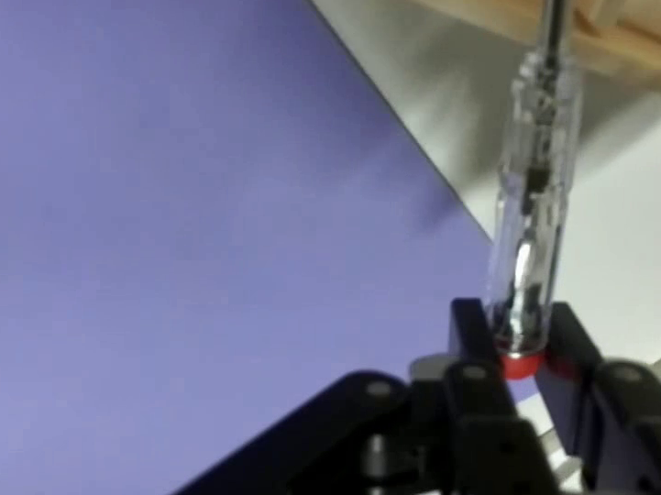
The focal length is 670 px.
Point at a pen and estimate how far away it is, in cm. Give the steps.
Pixel: (533, 185)
Endpoints: (501, 153), (573, 163)
Span in the image = sqrt((573 - 501)**2 + (163 - 153)**2) = 73 px
Real span ~ 1.6 cm
Distance from the camera = focal length * real span / span in the image = 670 * 1.6 / 73 = 14.7 cm
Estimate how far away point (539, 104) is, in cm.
14.1
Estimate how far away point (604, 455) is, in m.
0.124
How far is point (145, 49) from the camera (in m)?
0.186
